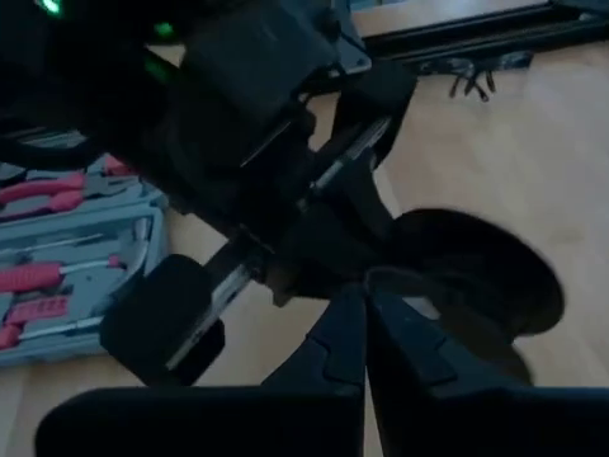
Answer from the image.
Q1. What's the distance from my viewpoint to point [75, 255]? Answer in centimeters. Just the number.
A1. 35

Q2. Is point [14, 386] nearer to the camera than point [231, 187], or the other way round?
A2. point [231, 187]

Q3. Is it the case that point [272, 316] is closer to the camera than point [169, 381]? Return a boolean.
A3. false

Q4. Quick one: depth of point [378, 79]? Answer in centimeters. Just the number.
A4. 21

